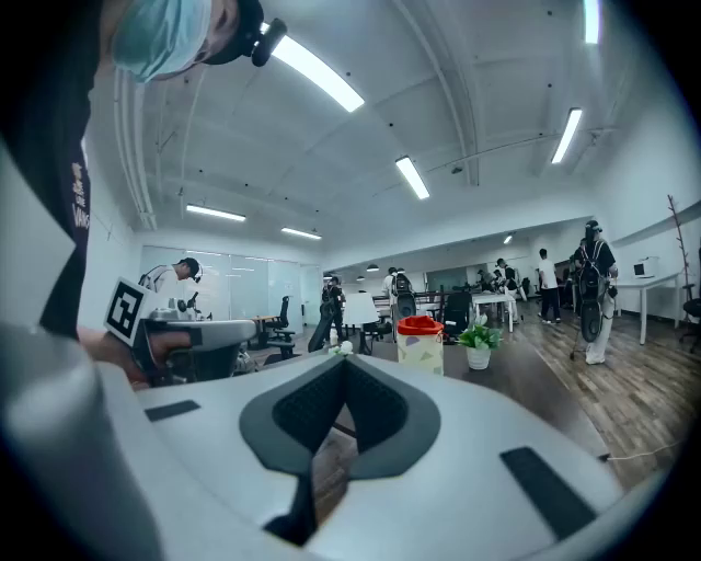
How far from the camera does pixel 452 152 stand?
242.4 cm

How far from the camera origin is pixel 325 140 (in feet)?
7.839

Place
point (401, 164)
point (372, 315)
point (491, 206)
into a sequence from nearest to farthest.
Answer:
point (372, 315), point (401, 164), point (491, 206)

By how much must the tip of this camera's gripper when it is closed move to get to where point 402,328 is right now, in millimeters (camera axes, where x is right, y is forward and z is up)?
(201, 464, -141)

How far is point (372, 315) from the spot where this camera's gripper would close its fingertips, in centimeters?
85.3

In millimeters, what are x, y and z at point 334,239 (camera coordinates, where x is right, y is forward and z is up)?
(-540, 5896, 1304)

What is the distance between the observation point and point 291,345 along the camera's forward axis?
1.338 m

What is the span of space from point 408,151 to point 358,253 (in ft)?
10.605

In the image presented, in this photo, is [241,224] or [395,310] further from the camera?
[241,224]

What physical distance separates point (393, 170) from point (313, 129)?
1.810 m

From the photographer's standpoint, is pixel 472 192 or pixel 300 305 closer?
pixel 472 192

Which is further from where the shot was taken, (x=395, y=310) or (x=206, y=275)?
(x=206, y=275)

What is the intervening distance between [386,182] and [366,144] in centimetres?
117.4

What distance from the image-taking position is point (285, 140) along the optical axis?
2.275 meters

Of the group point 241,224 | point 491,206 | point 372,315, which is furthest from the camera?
point 241,224

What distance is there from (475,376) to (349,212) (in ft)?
16.273

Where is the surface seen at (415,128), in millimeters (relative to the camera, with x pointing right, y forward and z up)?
(1085, 2057, 2400)

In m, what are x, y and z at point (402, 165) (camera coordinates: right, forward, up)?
(0.754, 2.030, 1.552)

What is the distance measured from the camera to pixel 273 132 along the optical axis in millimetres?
2051

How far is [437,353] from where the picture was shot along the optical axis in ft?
1.705

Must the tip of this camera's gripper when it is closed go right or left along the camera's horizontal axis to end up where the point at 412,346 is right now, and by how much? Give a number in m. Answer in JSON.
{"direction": "right", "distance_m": 0.232}

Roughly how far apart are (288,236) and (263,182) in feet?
7.060

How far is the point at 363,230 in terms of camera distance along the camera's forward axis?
513.7 cm

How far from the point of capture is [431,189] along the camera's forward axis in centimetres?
353.0

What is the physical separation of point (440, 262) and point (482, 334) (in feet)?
16.491

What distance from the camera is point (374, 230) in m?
4.894

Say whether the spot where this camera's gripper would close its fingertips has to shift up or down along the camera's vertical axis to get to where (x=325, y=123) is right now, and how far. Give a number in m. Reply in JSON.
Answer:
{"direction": "up", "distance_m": 2.452}
